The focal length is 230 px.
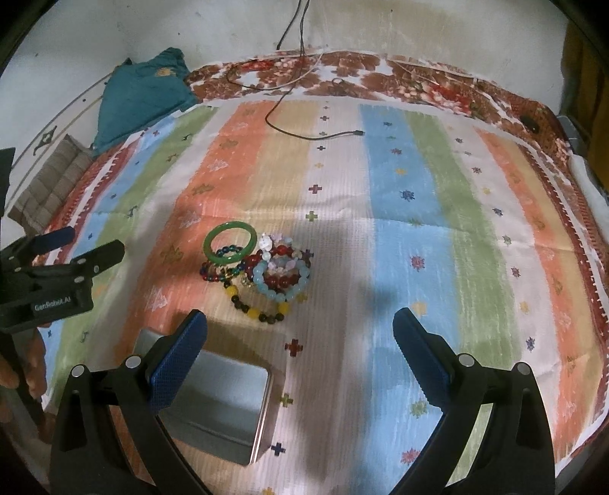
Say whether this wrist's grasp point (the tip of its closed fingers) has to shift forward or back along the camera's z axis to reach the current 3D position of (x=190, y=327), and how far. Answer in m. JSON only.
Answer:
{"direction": "back", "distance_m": 0.038}

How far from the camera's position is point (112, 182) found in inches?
16.74

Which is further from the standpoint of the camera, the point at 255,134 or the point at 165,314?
the point at 255,134

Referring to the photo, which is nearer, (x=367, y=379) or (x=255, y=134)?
(x=367, y=379)

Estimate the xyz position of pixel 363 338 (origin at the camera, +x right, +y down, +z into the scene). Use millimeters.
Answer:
(63, 94, 229)

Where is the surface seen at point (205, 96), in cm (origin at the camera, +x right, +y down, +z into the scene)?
(-33.1, -51.6, 61.4)

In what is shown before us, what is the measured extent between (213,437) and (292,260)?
0.226m

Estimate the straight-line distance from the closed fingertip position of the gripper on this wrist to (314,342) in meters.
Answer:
0.120

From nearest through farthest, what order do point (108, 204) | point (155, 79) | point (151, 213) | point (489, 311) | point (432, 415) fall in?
1. point (432, 415)
2. point (489, 311)
3. point (151, 213)
4. point (108, 204)
5. point (155, 79)

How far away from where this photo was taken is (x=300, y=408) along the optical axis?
0.194 metres

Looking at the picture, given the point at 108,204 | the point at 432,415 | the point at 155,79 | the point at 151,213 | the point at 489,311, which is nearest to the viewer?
the point at 432,415

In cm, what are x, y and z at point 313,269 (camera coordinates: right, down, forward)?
(1.1, 2.4, 27.8)

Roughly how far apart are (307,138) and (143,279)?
38.0 centimetres

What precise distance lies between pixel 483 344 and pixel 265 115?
59.8cm

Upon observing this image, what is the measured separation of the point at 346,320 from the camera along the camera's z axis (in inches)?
9.54

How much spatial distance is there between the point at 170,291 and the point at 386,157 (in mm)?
408

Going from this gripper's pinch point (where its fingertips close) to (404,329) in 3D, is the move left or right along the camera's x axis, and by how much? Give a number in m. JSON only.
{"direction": "right", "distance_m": 0.046}

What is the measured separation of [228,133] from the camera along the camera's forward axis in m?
0.455

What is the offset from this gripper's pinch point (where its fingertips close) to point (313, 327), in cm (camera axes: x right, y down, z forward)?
(0.9, 4.7, 11.2)

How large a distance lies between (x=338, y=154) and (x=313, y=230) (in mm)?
174

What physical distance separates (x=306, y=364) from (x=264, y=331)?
0.059 meters

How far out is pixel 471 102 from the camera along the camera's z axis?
0.508 metres

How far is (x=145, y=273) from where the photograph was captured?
0.923 feet

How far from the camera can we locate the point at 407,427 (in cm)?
16.9

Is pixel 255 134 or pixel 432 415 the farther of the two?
pixel 255 134

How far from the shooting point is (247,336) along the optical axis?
241mm

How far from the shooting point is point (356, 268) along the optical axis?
0.273 meters
